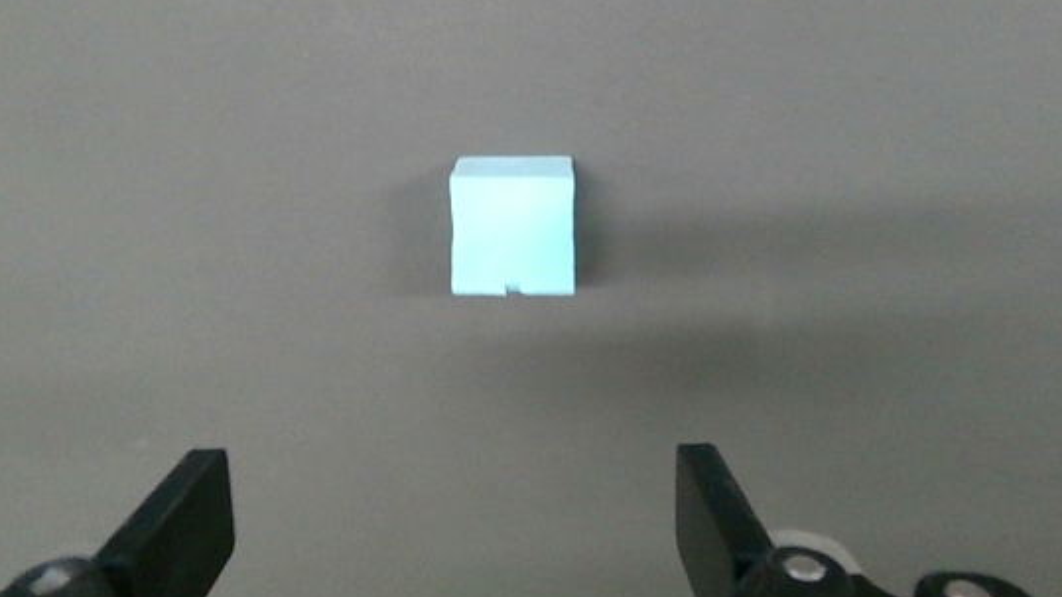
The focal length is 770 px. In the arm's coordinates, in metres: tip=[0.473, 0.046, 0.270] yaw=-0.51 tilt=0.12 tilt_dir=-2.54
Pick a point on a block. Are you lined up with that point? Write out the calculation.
Block: pixel (509, 199)
Spot straight below the gripper: (504, 259)
Error right in the picture: about 0.003 m
Error up in the picture: about 0.027 m
Picture right, in the arm's axes = (cos(yaw), sin(yaw)) = (cos(-0.51), sin(-0.51)) = (0.873, -0.488)
Picture up, in the arm's axes = (-sin(yaw), cos(yaw)) = (0.488, 0.873)
Move = error right * picture right + error up * picture up = 0.003 * (0.873, -0.488) + 0.027 * (0.488, 0.873) = (0.016, 0.022) m
Target = tip + move = (0.473, 0.046) + (0.016, 0.022) = (0.489, 0.068) m
Distance to move = sqrt(0.016^2 + 0.022^2) = 0.027 m
Lined up (within 0.02 m)? 0.027 >= 0.02, so no
